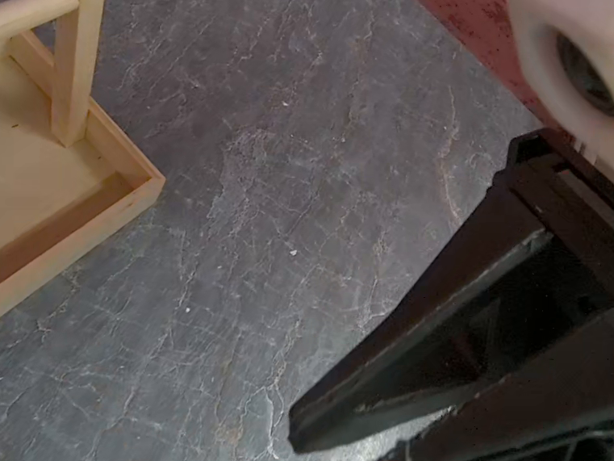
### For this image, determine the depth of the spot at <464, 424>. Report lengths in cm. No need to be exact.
12

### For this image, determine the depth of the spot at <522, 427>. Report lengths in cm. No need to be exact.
11

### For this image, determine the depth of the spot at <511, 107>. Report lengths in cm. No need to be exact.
67

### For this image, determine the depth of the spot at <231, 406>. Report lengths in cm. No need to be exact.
41

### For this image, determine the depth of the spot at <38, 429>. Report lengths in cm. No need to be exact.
36

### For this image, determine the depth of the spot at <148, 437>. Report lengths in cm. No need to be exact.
38

